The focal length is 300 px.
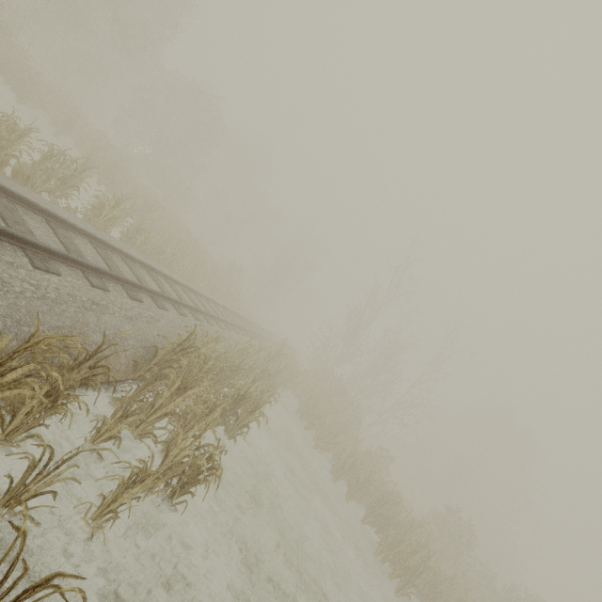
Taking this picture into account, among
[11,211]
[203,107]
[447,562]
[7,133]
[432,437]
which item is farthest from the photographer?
[432,437]

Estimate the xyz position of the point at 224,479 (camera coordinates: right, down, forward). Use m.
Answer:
(-1.82, 4.22, 7.13)

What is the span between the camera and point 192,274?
54.0 ft

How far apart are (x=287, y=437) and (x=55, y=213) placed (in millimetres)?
11363

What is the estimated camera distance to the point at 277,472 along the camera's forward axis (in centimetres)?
977

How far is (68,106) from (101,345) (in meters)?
24.1

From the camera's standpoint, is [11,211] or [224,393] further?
[224,393]

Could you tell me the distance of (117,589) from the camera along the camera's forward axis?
143 inches

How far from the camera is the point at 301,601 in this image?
6215mm

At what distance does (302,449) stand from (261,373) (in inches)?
170

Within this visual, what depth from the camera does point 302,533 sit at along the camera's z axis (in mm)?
8250

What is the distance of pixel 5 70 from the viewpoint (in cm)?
1529

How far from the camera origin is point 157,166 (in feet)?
91.2

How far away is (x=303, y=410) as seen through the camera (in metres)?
16.8

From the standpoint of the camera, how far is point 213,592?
4695 millimetres

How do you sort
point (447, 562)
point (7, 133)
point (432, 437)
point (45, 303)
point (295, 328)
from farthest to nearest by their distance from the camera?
point (295, 328)
point (432, 437)
point (447, 562)
point (7, 133)
point (45, 303)

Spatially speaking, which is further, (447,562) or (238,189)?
(238,189)

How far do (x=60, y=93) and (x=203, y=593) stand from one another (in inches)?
1091

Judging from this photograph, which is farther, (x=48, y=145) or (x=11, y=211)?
(x=48, y=145)
